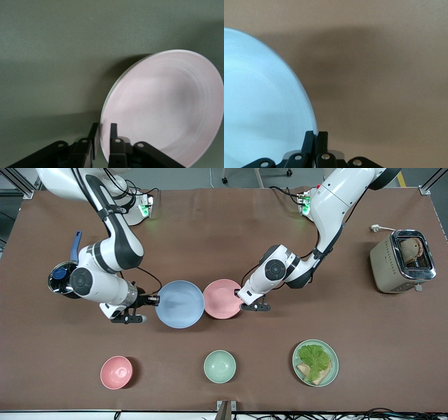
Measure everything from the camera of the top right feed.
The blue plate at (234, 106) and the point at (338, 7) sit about 0.194 m from each other.
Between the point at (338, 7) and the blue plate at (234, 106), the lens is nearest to the blue plate at (234, 106).
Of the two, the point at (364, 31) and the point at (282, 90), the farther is the point at (364, 31).
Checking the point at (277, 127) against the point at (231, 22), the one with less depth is the point at (277, 127).
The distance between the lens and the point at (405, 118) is 0.310 m.
